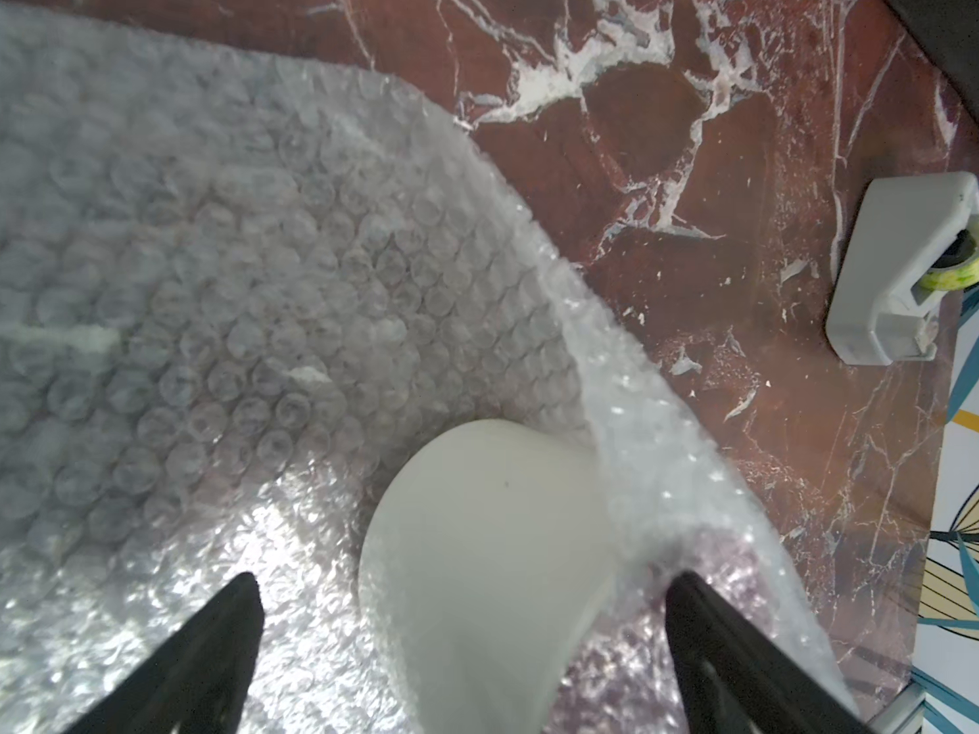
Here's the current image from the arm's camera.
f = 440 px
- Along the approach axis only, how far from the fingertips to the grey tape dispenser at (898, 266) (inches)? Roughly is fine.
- Around 8 inches.
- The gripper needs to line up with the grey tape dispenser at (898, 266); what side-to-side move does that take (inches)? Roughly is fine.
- Right: 11 inches.
